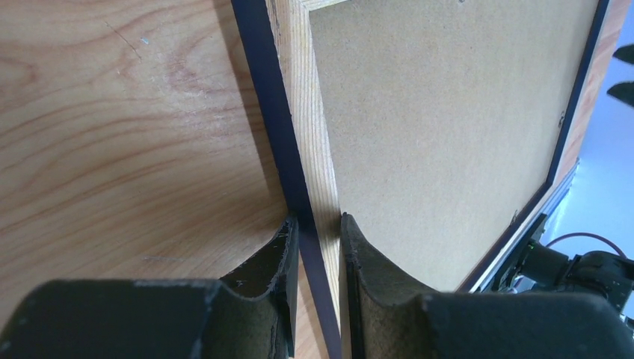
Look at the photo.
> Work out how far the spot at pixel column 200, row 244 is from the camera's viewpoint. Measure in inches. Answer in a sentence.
The distance between the lens and the spot at pixel column 200, row 244 is 4.9 in.
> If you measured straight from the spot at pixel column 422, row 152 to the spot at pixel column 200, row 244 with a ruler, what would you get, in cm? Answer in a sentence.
The distance from the spot at pixel column 422, row 152 to the spot at pixel column 200, row 244 is 14.8 cm.
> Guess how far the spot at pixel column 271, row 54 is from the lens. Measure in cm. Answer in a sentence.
The camera sees the spot at pixel column 271, row 54 at a depth of 10.8 cm.
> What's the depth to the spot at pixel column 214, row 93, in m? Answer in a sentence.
Measured from the camera, the spot at pixel column 214, row 93 is 0.108 m away.
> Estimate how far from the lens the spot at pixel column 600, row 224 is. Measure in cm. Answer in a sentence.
The estimated depth of the spot at pixel column 600, row 224 from the camera is 73.8 cm.
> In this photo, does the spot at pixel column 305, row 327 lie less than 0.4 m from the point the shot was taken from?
yes
